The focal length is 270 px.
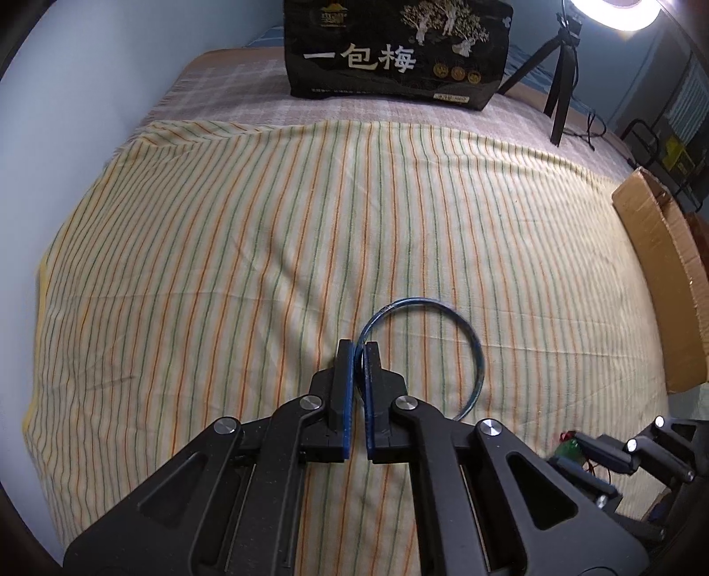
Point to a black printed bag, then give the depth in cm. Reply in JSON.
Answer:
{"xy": [399, 48], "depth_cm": 19.7}

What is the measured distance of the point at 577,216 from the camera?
0.195m

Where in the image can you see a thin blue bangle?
[465, 349]

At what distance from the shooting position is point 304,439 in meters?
0.062

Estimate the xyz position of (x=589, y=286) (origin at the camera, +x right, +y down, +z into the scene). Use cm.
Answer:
(19.1, 0.5, 16.1)

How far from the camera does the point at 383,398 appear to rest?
0.078 metres

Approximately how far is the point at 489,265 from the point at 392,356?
0.088 meters

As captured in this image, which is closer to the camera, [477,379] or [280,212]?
[477,379]

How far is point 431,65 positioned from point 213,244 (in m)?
0.270

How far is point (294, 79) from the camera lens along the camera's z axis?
0.727 feet

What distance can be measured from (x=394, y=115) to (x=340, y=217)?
5.69 inches

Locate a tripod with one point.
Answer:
(560, 84)

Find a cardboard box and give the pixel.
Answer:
(660, 283)

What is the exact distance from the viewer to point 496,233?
17.3cm

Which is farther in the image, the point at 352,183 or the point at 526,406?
the point at 352,183

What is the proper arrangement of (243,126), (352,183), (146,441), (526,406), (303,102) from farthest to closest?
(303,102)
(243,126)
(352,183)
(526,406)
(146,441)

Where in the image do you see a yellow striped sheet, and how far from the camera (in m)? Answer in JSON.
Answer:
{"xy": [221, 247], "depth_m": 0.147}

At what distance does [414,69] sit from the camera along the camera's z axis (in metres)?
0.216

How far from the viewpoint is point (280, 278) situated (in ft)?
0.469

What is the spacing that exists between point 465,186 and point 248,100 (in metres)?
0.236

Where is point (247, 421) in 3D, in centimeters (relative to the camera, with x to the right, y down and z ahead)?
(-5.2, 6.8, 11.1)

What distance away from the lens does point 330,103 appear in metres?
0.231
